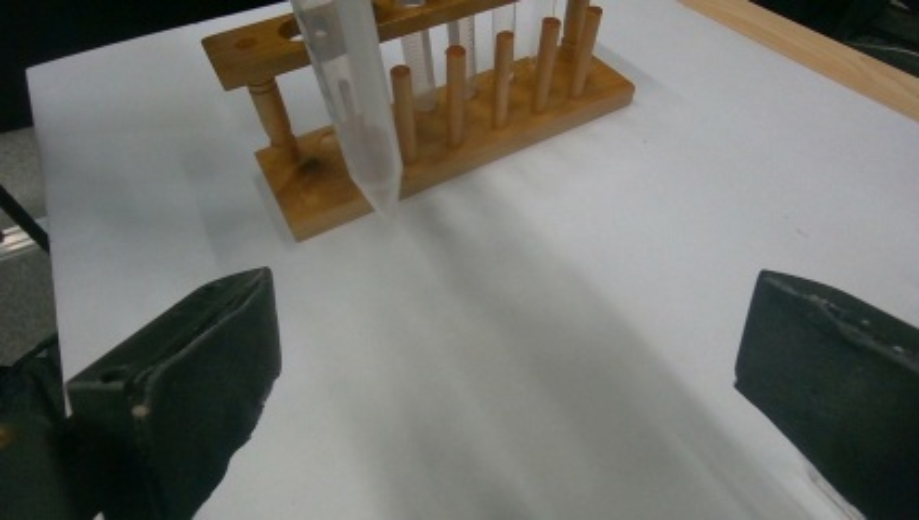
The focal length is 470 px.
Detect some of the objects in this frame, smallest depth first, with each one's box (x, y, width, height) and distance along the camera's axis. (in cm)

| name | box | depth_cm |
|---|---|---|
| glass test tube | [397, 0, 39, 113] | 26.0 |
| glass test tube | [446, 17, 31, 81] | 26.4 |
| wooden test tube rack | [202, 0, 433, 240] | 30.0 |

